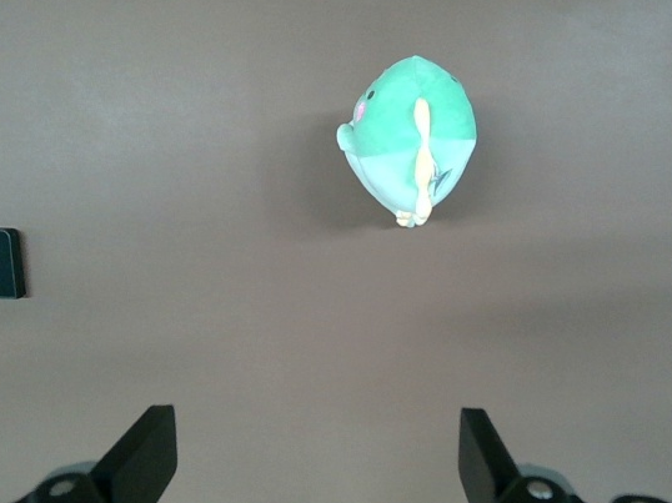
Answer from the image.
The plush: nearer than 200 mm to the end effector's fingertips?
A. No B. Yes
=> A
